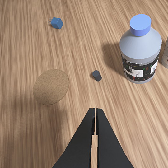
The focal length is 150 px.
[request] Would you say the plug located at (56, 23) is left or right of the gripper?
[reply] That's left.
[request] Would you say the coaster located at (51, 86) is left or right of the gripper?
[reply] That's left.
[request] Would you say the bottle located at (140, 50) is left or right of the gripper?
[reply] That's right.
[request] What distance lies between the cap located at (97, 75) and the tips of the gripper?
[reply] Around 21.5 centimetres, I'd say.
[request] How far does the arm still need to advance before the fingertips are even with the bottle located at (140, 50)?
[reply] The bottle located at (140, 50): 12.7 centimetres.
